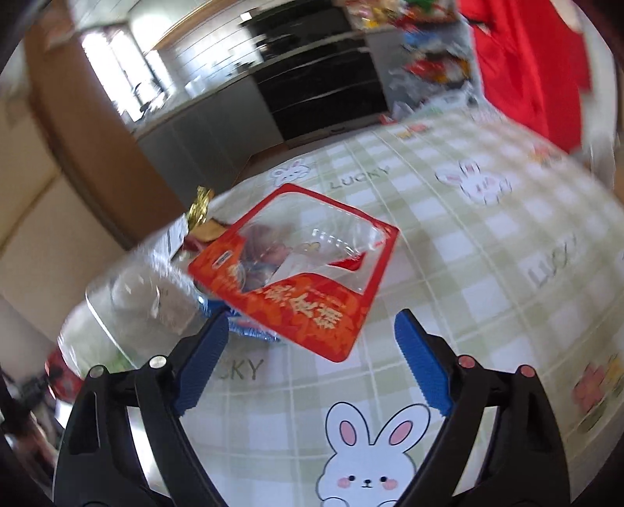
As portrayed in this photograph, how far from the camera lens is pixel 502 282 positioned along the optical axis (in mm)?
157

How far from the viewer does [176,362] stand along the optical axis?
2.65 inches

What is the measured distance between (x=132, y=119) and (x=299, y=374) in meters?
2.157

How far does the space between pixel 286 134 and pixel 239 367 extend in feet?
6.488

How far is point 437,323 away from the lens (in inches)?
6.41

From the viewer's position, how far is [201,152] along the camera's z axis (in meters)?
1.331

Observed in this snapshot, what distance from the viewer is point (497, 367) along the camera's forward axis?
0.117 meters

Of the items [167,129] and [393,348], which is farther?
[167,129]

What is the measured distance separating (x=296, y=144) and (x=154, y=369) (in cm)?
206.4

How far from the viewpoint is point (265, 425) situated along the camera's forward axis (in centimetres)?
15.3

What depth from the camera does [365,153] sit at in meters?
0.386

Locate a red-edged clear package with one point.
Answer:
[308,268]

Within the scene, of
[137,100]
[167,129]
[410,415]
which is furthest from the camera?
[137,100]

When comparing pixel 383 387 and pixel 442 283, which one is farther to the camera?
pixel 442 283

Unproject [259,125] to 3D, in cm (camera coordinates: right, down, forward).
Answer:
(-44.3, -103.6, 178.5)

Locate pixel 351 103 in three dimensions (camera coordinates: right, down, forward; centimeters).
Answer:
(30.0, -113.5, 160.6)

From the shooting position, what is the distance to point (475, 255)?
18.5cm

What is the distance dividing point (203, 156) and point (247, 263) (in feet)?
4.838
